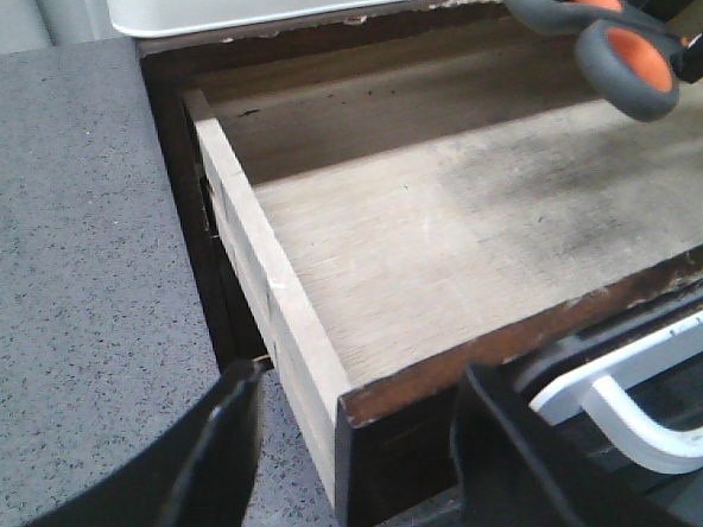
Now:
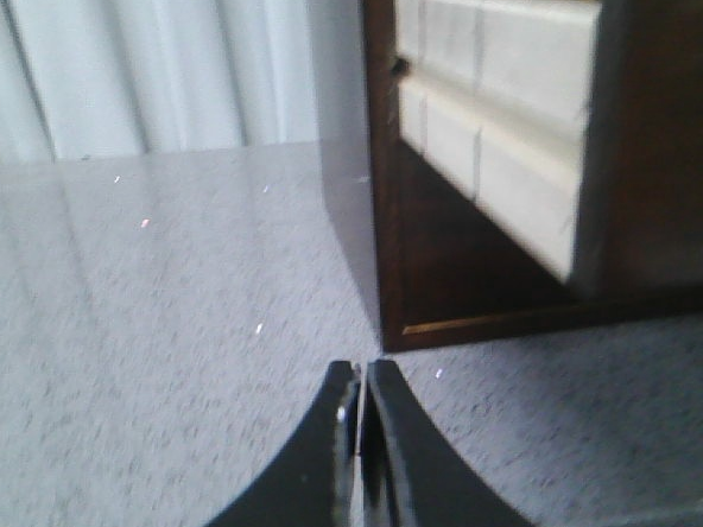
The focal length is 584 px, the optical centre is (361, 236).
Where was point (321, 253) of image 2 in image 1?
[158, 241]
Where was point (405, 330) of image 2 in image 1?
hidden
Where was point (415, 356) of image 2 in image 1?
hidden
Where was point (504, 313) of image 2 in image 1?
hidden
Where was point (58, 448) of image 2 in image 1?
out of view
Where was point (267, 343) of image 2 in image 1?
[116, 377]
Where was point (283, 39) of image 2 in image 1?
out of view
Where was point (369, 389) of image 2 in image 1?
on the gripper
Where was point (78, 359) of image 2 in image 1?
out of view
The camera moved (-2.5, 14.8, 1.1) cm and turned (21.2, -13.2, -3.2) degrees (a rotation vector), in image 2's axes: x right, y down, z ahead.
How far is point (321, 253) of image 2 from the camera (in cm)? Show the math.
In image 1: (158, 241)
Lens distortion: small
Without the rotation = (158, 241) rotated by (-21.2, 13.2, 3.2) degrees = (286, 454)
Parallax in y = 454 − 253 = 201 px
Pixels from centre = 454 − 236 = 218 px
Depth = (focal length × move down − pixels from centre × move ahead) / parallax = (584 × 14.8 − 218 × 1.1) / 201 = (8643.2 − 239.8) / 201 = 8403.4 / 201 = 41.8 cm
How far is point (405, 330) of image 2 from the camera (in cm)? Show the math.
In image 1: hidden, so can't triangulate
Depth ≈ 29.8 cm
